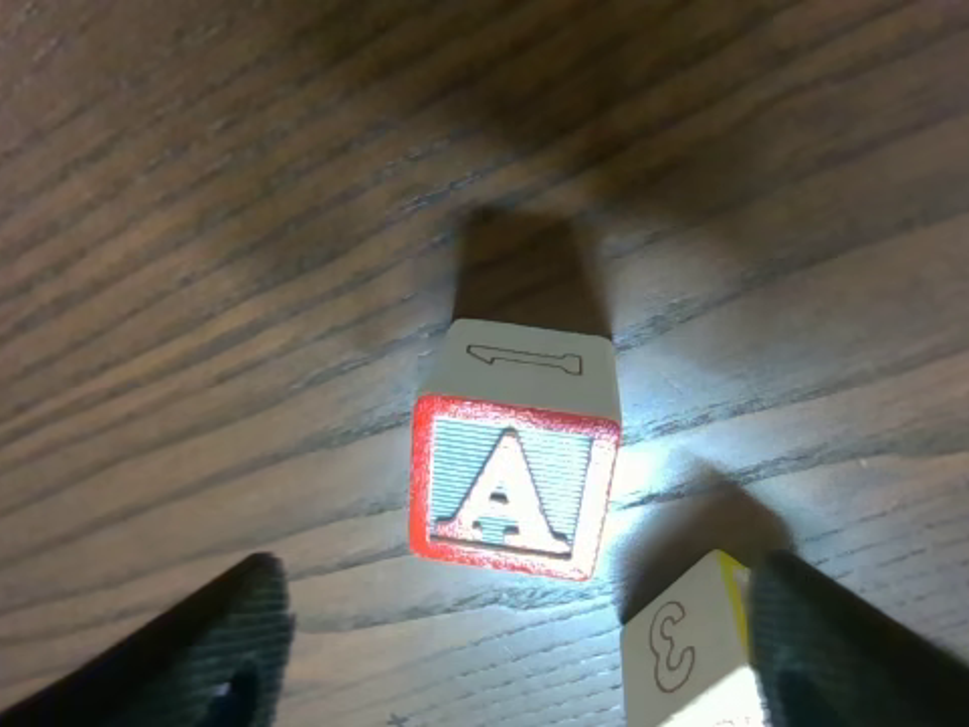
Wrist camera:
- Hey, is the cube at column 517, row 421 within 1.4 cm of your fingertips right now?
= No.
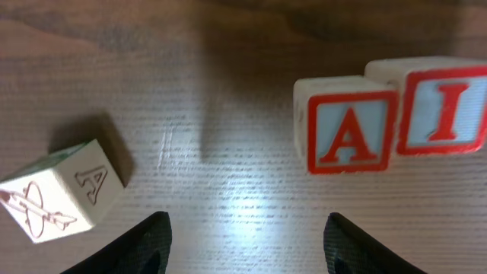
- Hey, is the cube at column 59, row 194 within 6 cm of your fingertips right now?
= No.
